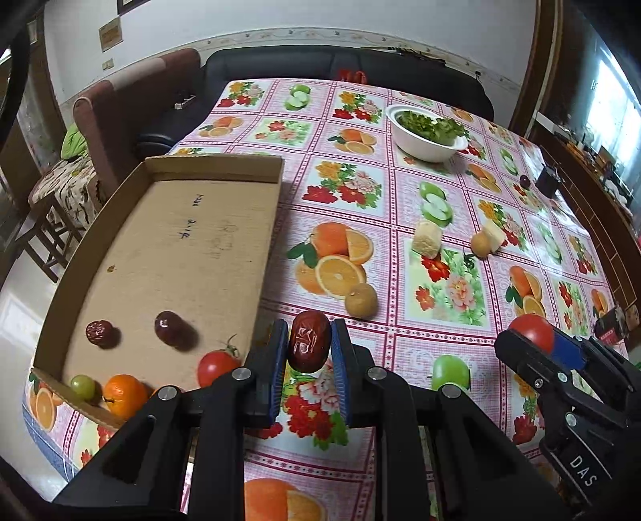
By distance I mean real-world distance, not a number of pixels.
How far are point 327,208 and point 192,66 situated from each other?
1721 mm

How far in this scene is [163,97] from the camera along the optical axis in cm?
103.3

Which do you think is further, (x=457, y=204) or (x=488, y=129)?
(x=488, y=129)

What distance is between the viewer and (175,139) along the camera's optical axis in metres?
0.978

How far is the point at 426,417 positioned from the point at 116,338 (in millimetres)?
235

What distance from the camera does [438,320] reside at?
19.8cm

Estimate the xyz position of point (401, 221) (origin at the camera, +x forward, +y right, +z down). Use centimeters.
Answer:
(27.0, 10.8, -4.8)

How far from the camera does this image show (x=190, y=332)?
178mm

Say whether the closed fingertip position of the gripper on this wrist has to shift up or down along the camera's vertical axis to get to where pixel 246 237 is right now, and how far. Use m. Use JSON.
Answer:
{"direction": "up", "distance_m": 0.060}

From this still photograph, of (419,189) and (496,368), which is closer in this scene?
(496,368)

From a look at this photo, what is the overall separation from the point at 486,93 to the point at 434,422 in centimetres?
181.3

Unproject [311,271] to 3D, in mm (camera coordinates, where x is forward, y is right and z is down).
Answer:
(225, 3, 8)

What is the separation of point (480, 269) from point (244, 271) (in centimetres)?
25.3

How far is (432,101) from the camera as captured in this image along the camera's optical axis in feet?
1.417

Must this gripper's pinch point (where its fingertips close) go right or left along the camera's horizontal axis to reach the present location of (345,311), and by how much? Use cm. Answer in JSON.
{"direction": "right", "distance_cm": 3.2}

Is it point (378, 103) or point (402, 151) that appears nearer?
point (402, 151)

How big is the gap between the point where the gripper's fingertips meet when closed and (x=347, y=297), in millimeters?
69

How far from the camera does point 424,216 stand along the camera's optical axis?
0.277 metres

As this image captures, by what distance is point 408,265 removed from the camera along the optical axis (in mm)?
233

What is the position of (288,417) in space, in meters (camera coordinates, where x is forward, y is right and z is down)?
(0.150, -0.014, 0.109)

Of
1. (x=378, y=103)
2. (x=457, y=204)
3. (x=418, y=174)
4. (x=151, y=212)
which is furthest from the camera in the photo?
(x=378, y=103)

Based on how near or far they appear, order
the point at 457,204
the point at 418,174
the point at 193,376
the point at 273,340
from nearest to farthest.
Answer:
the point at 273,340
the point at 193,376
the point at 457,204
the point at 418,174

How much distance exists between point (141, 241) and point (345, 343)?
0.248m

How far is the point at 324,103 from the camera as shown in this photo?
0.419 m

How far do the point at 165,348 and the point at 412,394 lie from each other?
0.592ft

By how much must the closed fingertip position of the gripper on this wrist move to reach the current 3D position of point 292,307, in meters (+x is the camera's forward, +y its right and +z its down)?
(0.073, -0.013, 0.002)

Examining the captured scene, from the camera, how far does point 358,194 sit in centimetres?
29.2
